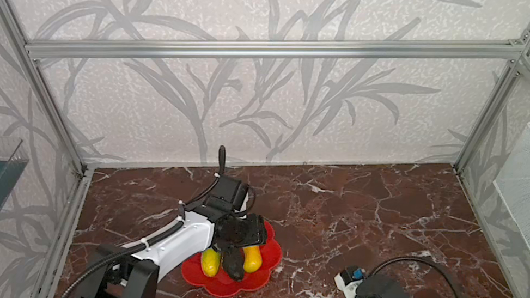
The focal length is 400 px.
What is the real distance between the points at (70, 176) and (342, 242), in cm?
84.2
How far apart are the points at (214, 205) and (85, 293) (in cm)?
31.0
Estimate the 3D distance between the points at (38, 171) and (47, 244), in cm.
20.1
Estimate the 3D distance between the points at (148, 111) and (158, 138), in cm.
10.1
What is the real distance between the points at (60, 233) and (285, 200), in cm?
64.4
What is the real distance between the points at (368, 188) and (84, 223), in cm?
82.0
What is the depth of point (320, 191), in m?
1.175
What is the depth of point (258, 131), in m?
1.188
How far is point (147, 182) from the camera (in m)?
1.197
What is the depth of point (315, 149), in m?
1.238
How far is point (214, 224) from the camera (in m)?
0.702
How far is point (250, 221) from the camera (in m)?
0.882
